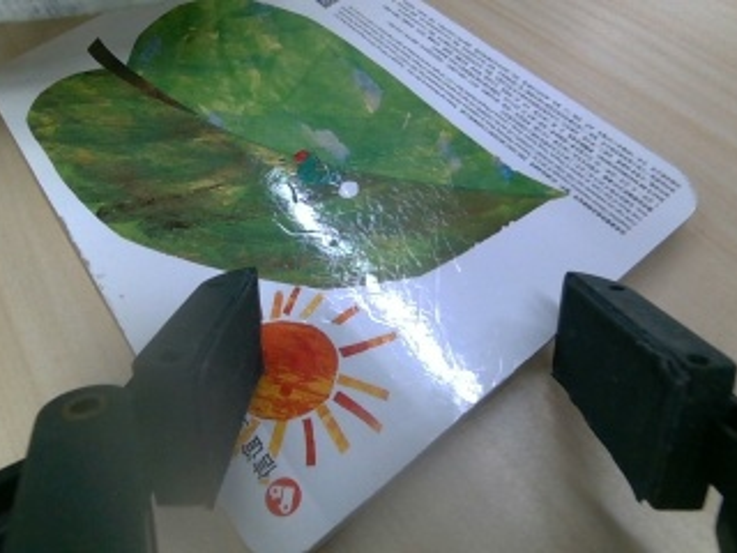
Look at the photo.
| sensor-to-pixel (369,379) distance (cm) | 10.2 |
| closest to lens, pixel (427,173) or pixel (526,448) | pixel (526,448) |
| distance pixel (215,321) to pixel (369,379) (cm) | 3.9 |
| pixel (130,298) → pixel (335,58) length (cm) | 9.4 |
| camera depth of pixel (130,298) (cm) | 10.9 |
